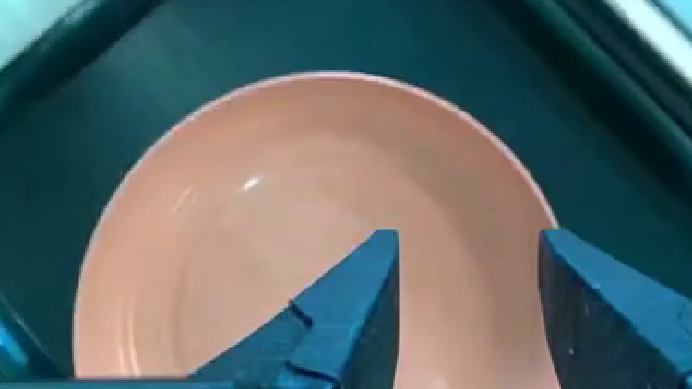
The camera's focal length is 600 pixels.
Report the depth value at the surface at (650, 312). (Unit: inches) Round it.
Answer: 3 in
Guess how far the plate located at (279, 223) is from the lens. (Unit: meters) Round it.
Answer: 0.34 m
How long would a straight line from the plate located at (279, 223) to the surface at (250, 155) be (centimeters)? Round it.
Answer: 4 cm
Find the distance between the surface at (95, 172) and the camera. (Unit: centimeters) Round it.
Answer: 36 cm
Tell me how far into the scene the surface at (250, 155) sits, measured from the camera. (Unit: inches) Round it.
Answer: 13 in
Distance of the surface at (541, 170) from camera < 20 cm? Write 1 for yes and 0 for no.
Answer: 0
